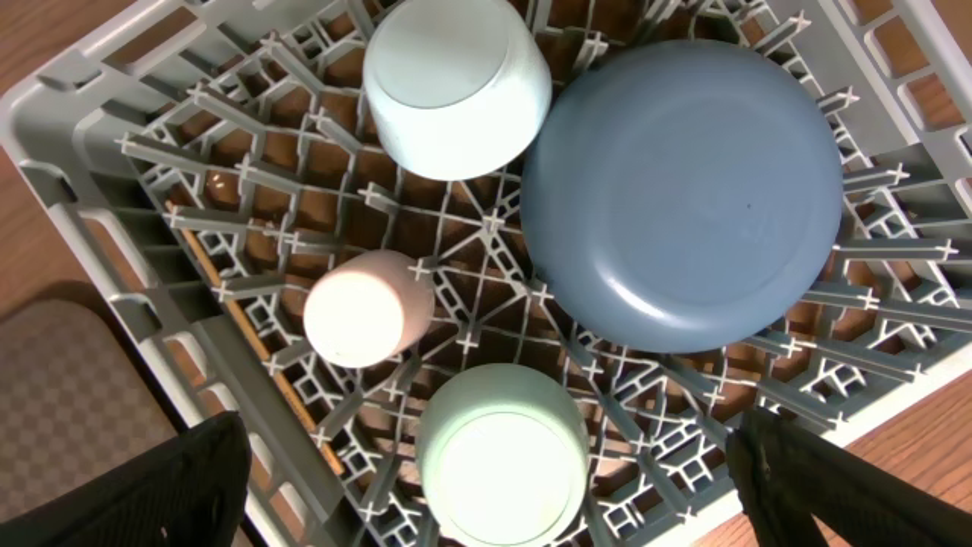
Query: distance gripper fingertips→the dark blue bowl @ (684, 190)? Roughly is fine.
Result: 23 centimetres
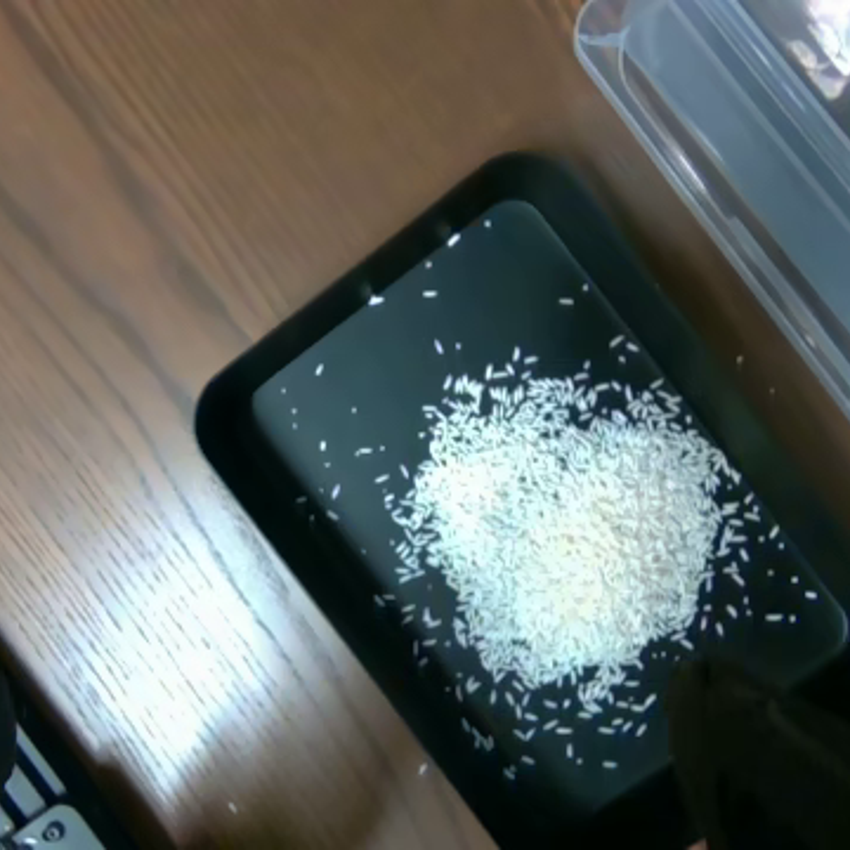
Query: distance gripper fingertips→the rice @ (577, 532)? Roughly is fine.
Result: 27 centimetres
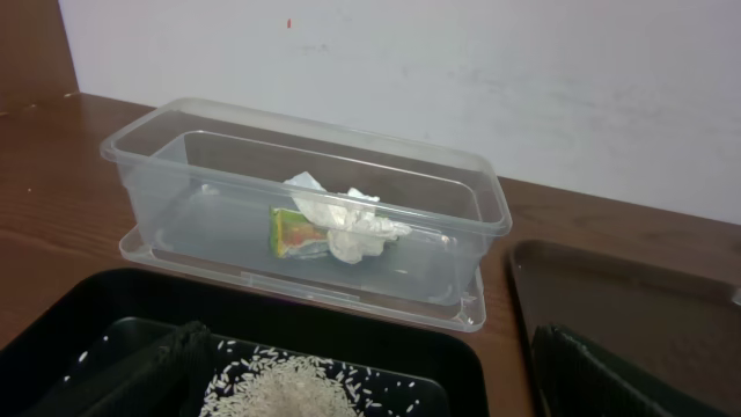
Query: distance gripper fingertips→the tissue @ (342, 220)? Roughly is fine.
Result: 20 centimetres
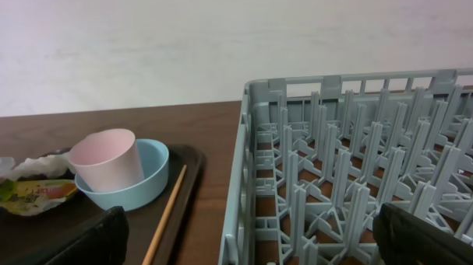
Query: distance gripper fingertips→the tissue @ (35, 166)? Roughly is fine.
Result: 43 centimetres
